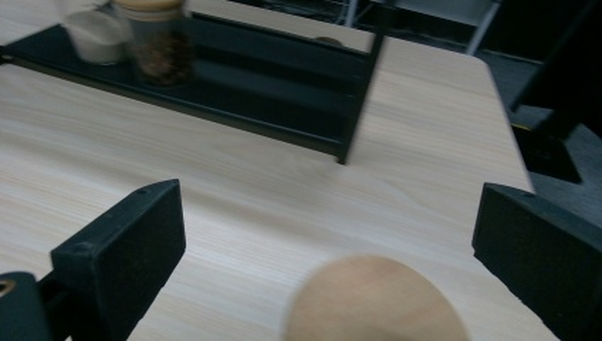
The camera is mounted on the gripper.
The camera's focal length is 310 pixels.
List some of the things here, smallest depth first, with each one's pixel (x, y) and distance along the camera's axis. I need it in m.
glass jar with lid: [161, 49], 0.297 m
glass of white powder: [95, 33], 0.316 m
black metal rack: [308, 93], 0.343 m

